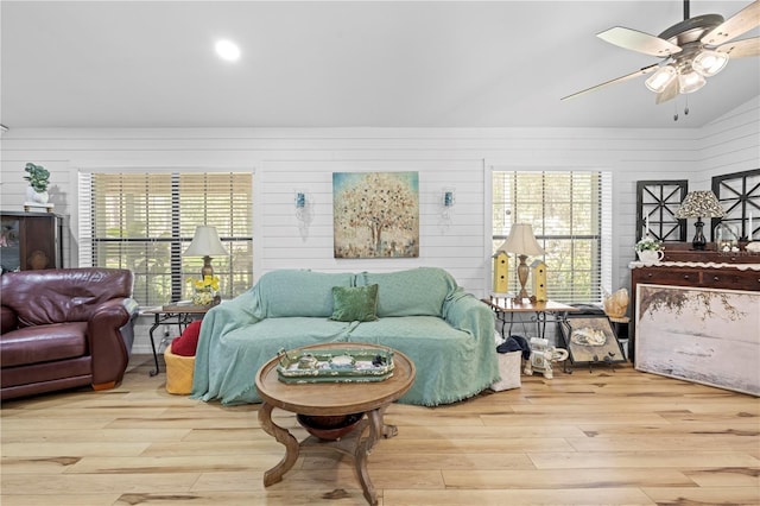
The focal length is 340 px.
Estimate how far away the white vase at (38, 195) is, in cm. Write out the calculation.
Endpoints: (25, 195), (49, 195)
Real size ≈ 23.6 cm
Size in pixels = 49 - 25 = 24 px
Distance = focal length · real size / size in pixels = 340 · 23.6 / 24 = 334.3 cm
